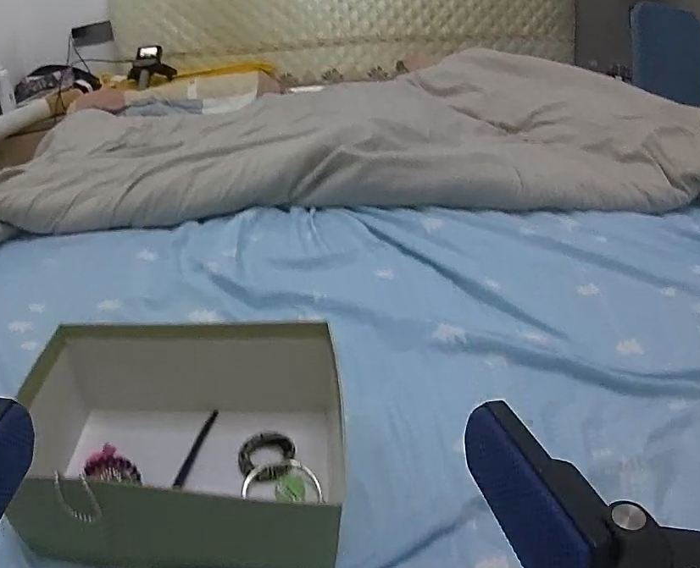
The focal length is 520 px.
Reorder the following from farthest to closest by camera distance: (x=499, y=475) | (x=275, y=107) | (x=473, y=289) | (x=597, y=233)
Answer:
(x=275, y=107)
(x=597, y=233)
(x=473, y=289)
(x=499, y=475)

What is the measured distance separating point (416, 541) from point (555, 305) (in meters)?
0.36

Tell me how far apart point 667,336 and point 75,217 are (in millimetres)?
882

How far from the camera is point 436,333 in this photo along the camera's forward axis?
21.76 inches

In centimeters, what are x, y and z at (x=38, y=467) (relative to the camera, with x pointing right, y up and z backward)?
(-23.9, -15.3, -34.1)

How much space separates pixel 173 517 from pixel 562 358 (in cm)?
39.9

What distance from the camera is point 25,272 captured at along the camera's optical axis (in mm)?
681

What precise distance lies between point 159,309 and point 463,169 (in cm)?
50.8

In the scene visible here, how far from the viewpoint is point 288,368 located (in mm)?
440

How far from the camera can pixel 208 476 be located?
40.6 centimetres

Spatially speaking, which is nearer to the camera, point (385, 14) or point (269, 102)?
point (269, 102)

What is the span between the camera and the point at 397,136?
89.4 cm

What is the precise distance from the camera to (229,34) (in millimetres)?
1625

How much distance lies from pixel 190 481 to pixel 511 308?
39.5 centimetres

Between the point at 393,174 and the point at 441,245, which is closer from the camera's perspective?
the point at 441,245

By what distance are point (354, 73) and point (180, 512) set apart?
1704mm

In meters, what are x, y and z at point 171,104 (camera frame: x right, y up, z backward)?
(-0.512, 0.530, -1.400)

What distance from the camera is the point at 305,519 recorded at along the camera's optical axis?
283 mm

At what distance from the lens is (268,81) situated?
1460 millimetres

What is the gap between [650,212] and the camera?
803 mm

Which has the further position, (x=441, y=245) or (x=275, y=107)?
(x=275, y=107)

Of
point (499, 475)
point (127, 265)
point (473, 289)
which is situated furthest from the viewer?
point (127, 265)

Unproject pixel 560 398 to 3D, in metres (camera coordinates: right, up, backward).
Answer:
(0.210, -0.112, -0.475)
